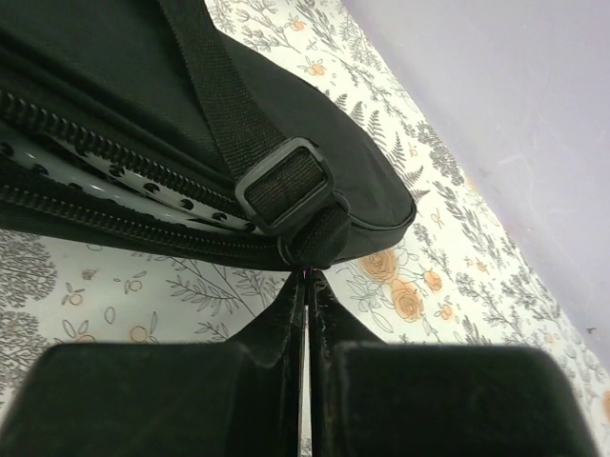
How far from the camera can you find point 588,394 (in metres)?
0.34

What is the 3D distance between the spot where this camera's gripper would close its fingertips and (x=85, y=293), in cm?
12.0

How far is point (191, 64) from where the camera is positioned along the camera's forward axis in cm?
10.3

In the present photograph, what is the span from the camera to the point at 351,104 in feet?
1.18

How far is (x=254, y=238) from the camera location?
0.12 metres

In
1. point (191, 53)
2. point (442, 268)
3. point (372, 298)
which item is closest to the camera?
point (191, 53)

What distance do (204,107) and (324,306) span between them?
6.4cm

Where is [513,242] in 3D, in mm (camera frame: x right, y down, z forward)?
(216, 10, 392)

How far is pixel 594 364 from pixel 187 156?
1.459 ft

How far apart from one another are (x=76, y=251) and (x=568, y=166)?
1.299 ft

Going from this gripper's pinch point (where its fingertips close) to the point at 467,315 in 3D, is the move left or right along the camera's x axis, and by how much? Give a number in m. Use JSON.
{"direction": "right", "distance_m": 0.136}

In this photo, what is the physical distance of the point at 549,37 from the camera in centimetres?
31.3

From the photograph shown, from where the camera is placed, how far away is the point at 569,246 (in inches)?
14.39

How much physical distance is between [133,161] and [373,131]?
0.971ft

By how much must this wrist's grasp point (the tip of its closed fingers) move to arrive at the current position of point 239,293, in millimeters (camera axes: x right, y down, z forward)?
(-40, 18, 79)

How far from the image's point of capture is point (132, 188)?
10.0 cm

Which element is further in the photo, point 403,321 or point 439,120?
point 439,120

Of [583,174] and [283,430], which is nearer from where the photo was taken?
[283,430]

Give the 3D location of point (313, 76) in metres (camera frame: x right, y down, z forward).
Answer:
(0.004, -0.147, 0.350)

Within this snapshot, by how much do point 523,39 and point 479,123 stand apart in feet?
0.27

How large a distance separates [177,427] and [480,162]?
0.43 meters

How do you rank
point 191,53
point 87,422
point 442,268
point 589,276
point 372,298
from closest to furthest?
point 87,422 → point 191,53 → point 372,298 → point 442,268 → point 589,276

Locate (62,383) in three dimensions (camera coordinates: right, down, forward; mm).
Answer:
(-21, 13, 32)

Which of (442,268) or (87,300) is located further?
(442,268)

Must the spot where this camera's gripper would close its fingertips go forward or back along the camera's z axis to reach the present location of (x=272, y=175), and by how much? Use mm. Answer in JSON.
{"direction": "back", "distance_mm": 43}

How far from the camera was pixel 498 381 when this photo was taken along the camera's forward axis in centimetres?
3.1

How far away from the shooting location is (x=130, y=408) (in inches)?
1.19
